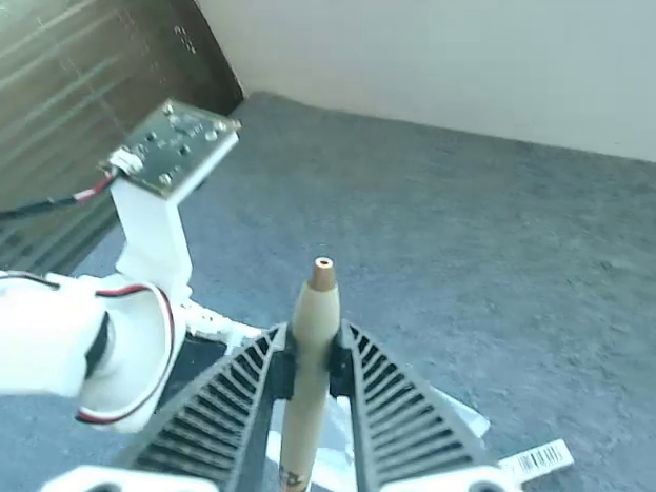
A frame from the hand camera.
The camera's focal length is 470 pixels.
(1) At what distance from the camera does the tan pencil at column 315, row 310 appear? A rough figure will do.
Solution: Somewhere near 5 inches.
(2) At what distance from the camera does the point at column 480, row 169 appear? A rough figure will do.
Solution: Somewhere near 20 inches.
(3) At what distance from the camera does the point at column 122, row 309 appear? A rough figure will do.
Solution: Somewhere near 7 inches.
